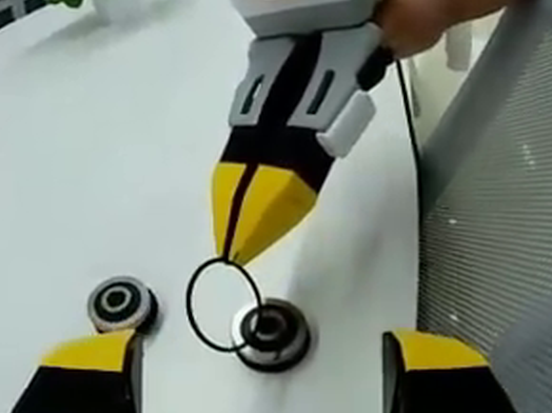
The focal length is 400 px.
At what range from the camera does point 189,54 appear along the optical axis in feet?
1.89

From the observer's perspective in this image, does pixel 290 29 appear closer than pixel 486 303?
Yes

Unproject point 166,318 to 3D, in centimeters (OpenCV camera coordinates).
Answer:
(-6.8, 7.2, 24.1)

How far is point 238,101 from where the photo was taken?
0.698 ft

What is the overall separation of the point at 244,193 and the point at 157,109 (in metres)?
0.30

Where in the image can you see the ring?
(197, 301)

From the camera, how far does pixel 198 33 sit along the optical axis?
654 mm

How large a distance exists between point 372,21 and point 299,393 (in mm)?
199

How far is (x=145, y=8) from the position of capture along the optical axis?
0.82 m

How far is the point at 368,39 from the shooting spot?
0.587 feet

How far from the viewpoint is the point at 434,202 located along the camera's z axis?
0.32 m

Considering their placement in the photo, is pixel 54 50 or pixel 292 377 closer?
pixel 292 377

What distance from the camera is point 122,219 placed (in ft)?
1.01

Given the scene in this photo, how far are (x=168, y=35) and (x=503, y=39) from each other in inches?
22.56

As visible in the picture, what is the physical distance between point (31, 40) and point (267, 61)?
863 mm

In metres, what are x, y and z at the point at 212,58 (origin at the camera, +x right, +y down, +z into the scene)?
(-0.094, -0.215, 0.556)

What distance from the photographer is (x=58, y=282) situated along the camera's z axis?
262mm

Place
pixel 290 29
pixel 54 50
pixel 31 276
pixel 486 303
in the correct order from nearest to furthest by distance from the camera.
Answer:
pixel 290 29, pixel 486 303, pixel 31 276, pixel 54 50
